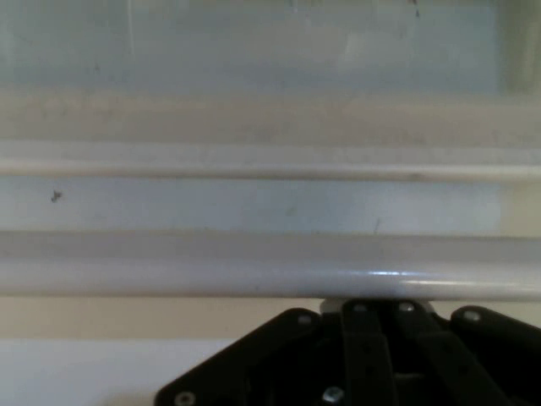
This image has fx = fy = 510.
Query: What depth would a depth sensor at the camera report for pixel <139, 225>?
A: 1160 millimetres
B: 583 millimetres
C: 293 millimetres
Result: C
Query: Which sits closer to the camera, pixel <138, 186> or pixel <363, 288>, in this frame?
A: pixel <138, 186>
B: pixel <363, 288>
Result: B
Query: What's the z-distance of pixel <176, 119> from the camera?
A: 190 millimetres
B: 309 millimetres
C: 503 millimetres
D: 820 millimetres
Result: B
Query: Find the depth of pixel <383, 190>.
A: 83 millimetres
B: 158 millimetres
C: 300 millimetres
Result: C
Query: Please verify whether the lens is less than 600 millimetres from pixel <172, 336>.
A: Yes
B: No
Result: A
Query: What is the direct line distance between pixel <138, 186> and pixel <363, 288>?
A: 431 millimetres
B: 191 millimetres
C: 286 millimetres
D: 127 millimetres
Result: B
